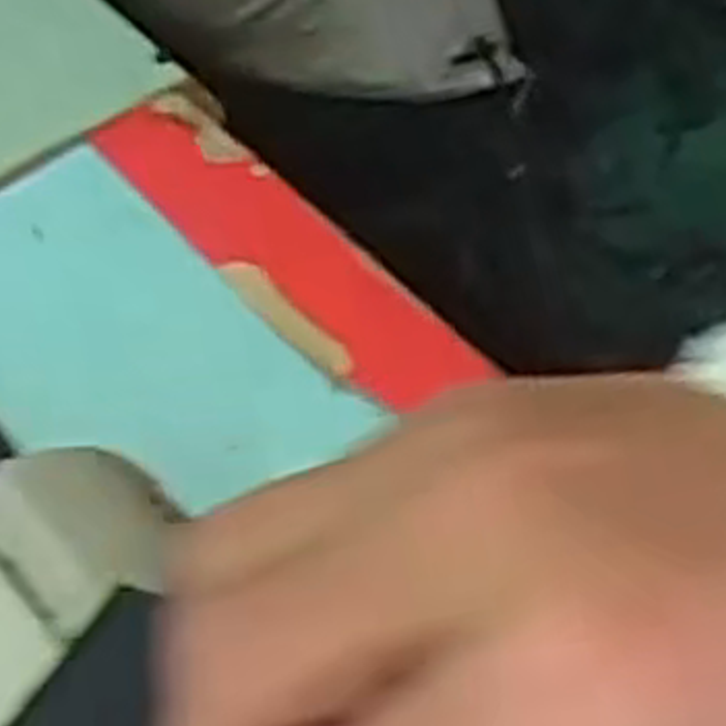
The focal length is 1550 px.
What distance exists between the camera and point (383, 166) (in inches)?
62.44

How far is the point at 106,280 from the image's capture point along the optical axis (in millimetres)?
559

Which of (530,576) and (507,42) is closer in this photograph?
(530,576)

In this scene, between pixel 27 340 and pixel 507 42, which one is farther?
pixel 507 42

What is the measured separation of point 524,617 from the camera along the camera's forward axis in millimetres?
194

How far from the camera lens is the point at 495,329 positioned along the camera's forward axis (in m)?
1.470

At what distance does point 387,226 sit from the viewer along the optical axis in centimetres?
152.6

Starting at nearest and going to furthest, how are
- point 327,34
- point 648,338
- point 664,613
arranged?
1. point 664,613
2. point 648,338
3. point 327,34

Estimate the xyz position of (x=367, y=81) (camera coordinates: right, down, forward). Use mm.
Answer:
(4, -299, 1637)

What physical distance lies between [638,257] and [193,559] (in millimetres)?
1344

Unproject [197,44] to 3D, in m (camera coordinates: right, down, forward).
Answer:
(-0.172, -0.331, 1.607)

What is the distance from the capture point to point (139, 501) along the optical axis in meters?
0.349

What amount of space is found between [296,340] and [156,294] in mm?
54

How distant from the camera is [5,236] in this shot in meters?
0.573

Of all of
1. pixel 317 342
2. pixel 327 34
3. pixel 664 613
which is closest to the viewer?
pixel 664 613

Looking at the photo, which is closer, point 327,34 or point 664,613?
point 664,613

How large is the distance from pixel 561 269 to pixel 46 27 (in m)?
0.941

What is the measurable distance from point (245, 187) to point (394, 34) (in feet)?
3.584

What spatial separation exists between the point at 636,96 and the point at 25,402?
4.112 feet

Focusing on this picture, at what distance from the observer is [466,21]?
5.464ft

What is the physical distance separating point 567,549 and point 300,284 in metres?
0.372

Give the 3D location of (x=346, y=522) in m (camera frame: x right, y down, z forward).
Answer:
(-0.002, 0.022, 0.222)

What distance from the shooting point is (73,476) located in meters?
0.349
